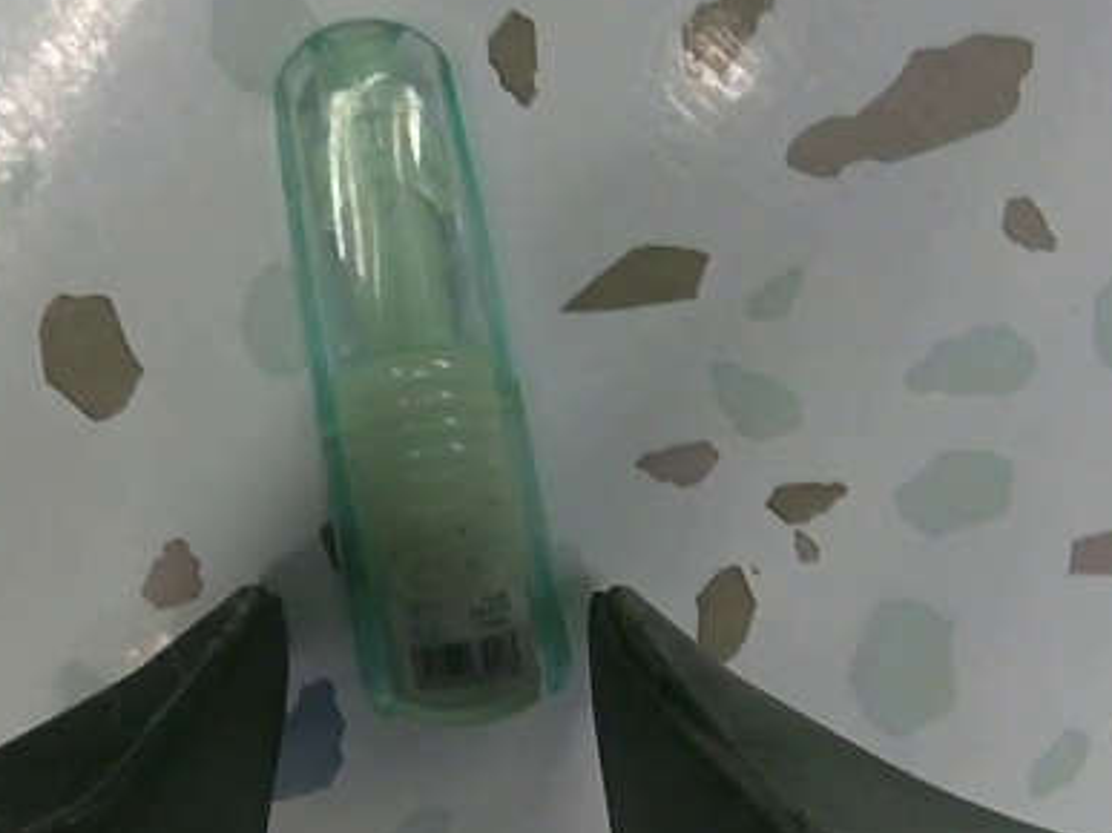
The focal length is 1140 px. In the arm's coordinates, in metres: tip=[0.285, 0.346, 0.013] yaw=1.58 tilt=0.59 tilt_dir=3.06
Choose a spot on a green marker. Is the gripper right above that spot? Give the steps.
Green marker: at (415, 406)
Going straight down, the gripper lands at: (431, 612)
Offset right in the image ~ -0.002 m
Offset up in the image ~ 0.030 m
Image right, in the arm's axes = (cos(yaw), sin(yaw)) = (cos(1.58), sin(1.58)) = (-0.009, 1.000)
Image up, in the arm's axes = (-sin(yaw), cos(yaw)) = (-1.000, -0.009)
Move = offset right * image right + offset up * image up = -0.002 * (-0.009, 1.000) + 0.030 * (-1.000, -0.009) = (-0.030, -0.002) m
Target = tip + move = (0.285, 0.346) + (-0.030, -0.002) = (0.255, 0.344) m
Length of the move = sqrt((-0.030)**2 + (-0.002)**2) = 0.030 m
Lined up (within 0.02 m)? 0.030 >= 0.02, so no
